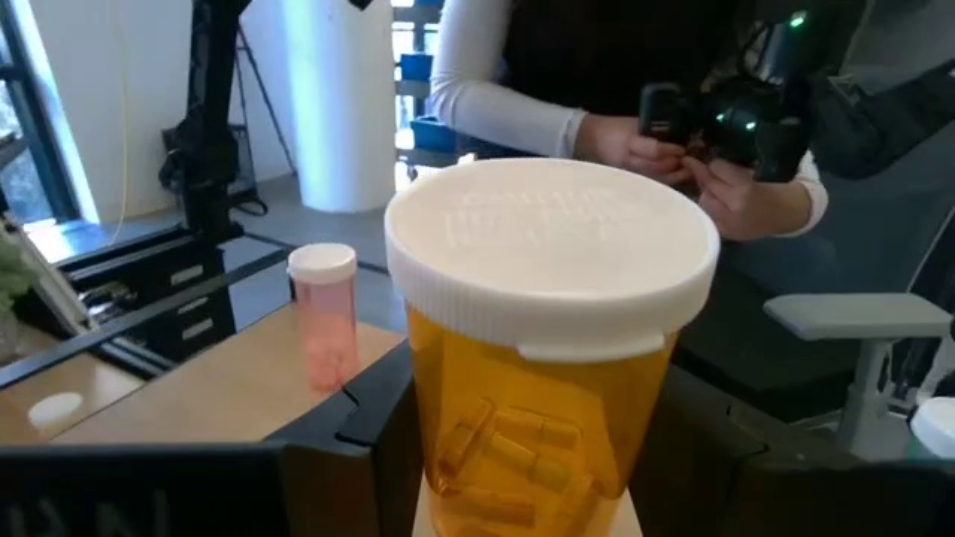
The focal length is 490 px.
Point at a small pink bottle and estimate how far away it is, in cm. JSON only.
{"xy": [323, 263], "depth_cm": 20.2}
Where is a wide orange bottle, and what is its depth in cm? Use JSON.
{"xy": [552, 252], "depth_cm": 6.8}
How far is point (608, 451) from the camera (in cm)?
7.6
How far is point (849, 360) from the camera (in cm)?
72.4
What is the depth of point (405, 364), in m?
0.086
